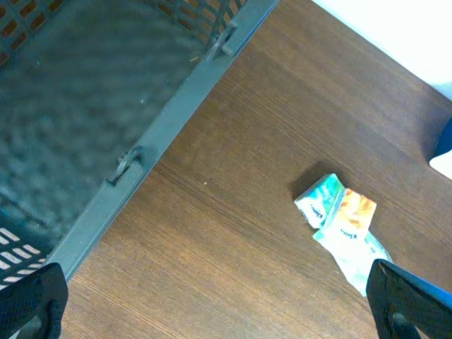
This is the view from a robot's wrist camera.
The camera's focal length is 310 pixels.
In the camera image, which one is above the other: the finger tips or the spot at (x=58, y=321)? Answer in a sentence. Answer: The finger tips appear above the spot at (x=58, y=321) in the camera image.
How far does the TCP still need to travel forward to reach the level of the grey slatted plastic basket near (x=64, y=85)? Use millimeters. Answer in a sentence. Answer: The forward distance from the fingertips along the gripper's axis to the grey slatted plastic basket is 361 mm.
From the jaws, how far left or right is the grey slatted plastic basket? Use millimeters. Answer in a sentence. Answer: The arm's lateral step to align the jaws with the grey slatted plastic basket is 217 mm to the left.
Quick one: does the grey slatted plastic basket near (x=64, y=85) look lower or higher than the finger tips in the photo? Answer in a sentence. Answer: In the photo, the grey slatted plastic basket near (x=64, y=85) appears higher than the finger tips.
